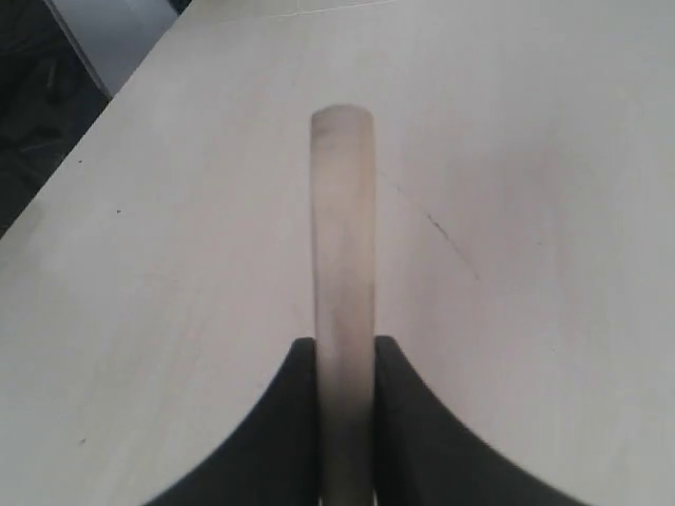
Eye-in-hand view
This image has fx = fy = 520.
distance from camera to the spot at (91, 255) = 381 millimetres
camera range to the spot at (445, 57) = 468 millimetres
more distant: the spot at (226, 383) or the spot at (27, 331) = the spot at (27, 331)
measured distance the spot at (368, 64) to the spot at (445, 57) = 70 millimetres
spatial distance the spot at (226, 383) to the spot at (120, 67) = 1145 millimetres
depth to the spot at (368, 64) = 488 millimetres
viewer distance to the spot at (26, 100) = 2155 millimetres
